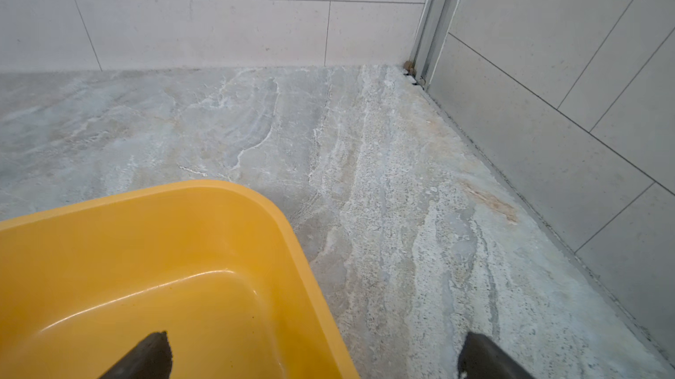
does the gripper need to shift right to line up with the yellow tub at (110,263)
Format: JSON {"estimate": false}
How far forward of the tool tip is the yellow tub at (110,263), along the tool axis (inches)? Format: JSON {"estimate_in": 2.6}
